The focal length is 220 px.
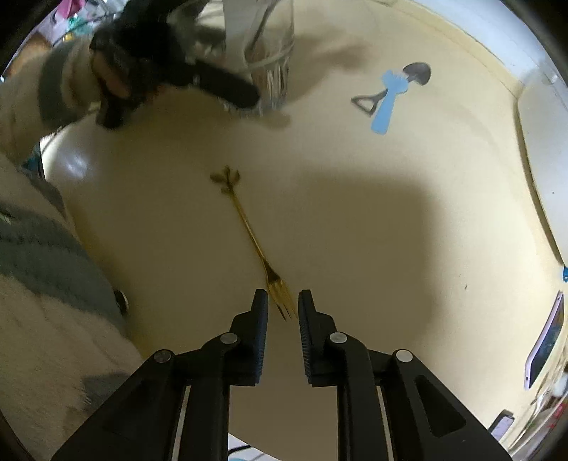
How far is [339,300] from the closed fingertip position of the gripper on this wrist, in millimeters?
36

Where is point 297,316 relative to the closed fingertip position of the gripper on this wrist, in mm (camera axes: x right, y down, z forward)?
(9, 13, 3)

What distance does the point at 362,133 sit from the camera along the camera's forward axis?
0.489ft

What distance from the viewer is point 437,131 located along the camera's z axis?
147mm

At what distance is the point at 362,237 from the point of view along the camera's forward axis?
5.39 inches

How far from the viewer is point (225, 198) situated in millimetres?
147

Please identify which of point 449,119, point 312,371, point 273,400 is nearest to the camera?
point 312,371

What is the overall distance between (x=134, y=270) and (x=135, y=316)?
0.124 ft

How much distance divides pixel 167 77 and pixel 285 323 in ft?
0.549

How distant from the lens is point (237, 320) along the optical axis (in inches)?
3.55

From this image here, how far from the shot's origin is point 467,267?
0.126 metres

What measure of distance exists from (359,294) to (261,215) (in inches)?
3.23

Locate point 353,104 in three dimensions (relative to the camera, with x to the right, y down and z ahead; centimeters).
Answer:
(6.2, -11.6, 15.5)

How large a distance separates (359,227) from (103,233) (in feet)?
0.707

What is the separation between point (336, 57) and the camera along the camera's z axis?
17.0 centimetres

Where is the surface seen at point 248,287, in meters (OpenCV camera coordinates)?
(-0.021, 0.032, 0.136)

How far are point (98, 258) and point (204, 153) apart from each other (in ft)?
0.451

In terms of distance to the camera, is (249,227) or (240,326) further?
(249,227)

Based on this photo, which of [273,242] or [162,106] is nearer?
[273,242]

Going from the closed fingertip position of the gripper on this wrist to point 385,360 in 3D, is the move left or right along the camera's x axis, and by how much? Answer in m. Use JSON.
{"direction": "right", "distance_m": 0.038}

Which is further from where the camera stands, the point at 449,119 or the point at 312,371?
the point at 449,119

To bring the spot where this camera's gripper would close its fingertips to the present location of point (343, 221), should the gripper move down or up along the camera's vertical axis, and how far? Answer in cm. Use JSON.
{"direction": "up", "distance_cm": 4.7}

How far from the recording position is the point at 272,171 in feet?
0.486

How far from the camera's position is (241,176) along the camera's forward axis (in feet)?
0.490

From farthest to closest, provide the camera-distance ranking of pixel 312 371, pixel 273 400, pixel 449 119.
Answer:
pixel 449 119 → pixel 273 400 → pixel 312 371

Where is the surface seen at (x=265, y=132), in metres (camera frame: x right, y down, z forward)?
(-0.012, -0.081, 0.155)
